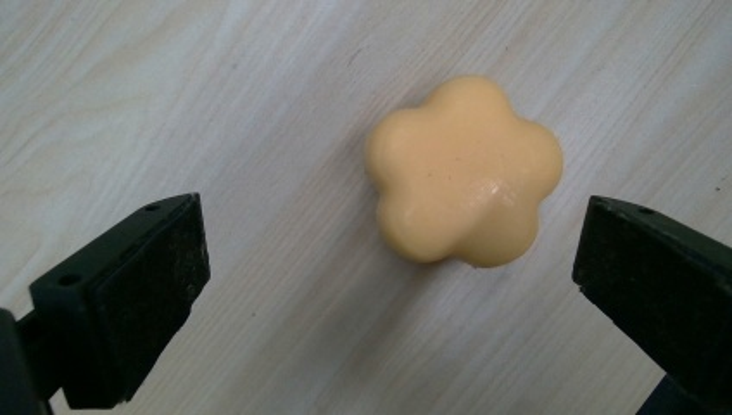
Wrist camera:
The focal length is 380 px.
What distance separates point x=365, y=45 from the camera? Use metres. The camera is separated from point x=365, y=45 by 0.15 m.
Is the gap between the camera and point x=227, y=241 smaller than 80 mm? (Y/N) N
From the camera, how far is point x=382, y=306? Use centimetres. Point x=382, y=306 lies at roughly 15 cm from the camera.
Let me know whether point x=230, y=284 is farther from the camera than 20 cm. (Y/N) N
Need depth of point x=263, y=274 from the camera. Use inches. The z-distance from the camera to point x=263, y=274 is 6 in.
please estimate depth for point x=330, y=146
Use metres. The camera is separated from point x=330, y=146 by 0.15 m.
